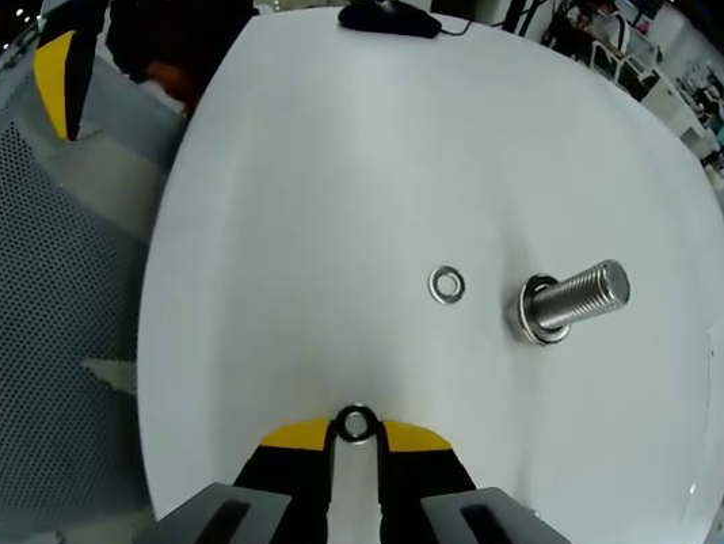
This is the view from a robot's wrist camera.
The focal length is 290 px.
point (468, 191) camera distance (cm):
16
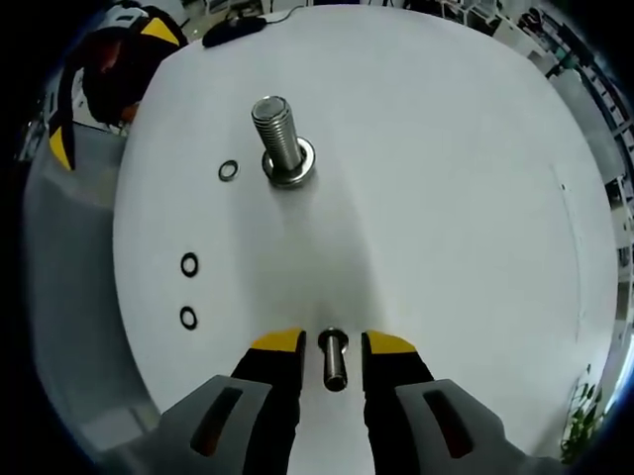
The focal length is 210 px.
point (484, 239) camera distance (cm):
13
